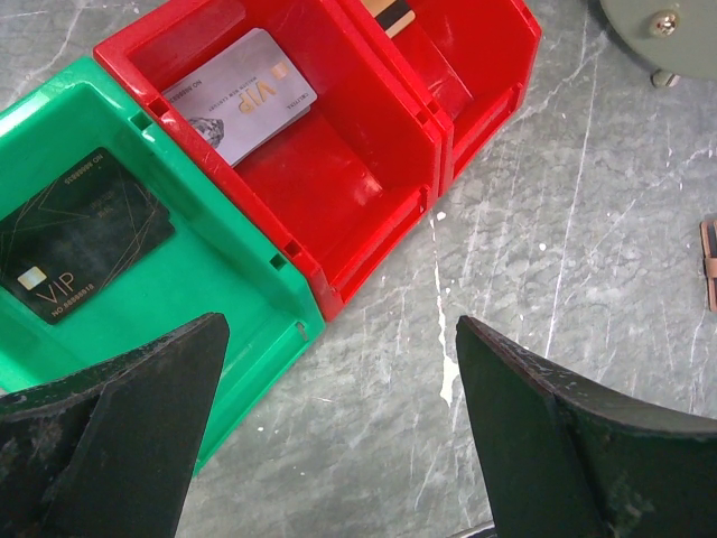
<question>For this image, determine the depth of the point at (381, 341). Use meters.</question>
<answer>Its depth is about 0.328 meters.</answer>
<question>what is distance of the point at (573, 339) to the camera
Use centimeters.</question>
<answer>The point at (573, 339) sits about 40.9 centimeters away.</answer>
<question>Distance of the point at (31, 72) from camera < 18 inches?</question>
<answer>yes</answer>
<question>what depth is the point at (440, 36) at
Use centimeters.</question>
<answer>About 34.7 centimeters from the camera.</answer>
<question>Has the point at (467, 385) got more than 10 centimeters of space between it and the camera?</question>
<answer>yes</answer>
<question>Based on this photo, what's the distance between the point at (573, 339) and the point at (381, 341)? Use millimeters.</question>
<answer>Close to 202 millimeters.</answer>
